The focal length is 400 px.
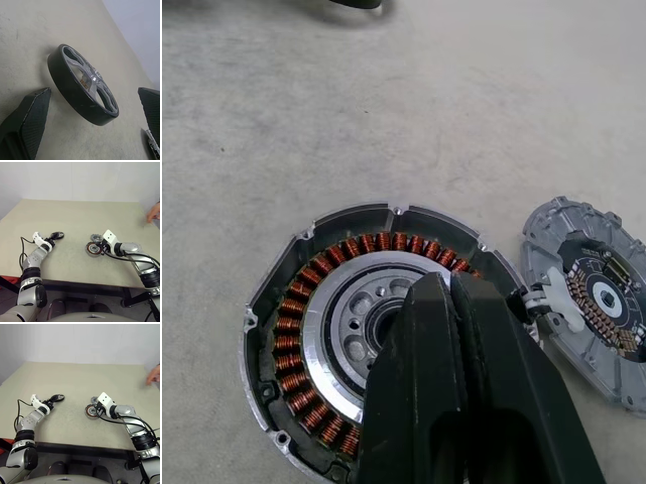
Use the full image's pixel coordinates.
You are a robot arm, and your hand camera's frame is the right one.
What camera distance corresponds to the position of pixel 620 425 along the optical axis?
0.149m

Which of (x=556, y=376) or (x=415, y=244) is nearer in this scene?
(x=556, y=376)

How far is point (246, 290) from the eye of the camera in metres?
0.145

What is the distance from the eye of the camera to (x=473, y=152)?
0.211 metres

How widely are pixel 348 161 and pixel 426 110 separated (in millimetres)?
62

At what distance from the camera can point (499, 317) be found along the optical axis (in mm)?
73

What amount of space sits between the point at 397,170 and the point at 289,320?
98mm

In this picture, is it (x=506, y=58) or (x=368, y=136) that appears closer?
(x=368, y=136)

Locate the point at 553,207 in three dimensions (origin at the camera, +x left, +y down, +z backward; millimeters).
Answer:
(-62, -14, -167)

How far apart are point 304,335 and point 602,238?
13.3 centimetres

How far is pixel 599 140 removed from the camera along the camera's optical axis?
0.241 meters

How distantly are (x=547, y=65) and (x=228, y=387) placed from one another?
0.894 ft

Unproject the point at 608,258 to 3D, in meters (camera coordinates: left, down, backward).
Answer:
(-0.088, 0.007, -0.173)

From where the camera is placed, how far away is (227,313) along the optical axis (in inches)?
5.48

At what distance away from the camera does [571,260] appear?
0.528 feet

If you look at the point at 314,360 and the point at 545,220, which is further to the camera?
the point at 545,220

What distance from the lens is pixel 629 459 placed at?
143mm
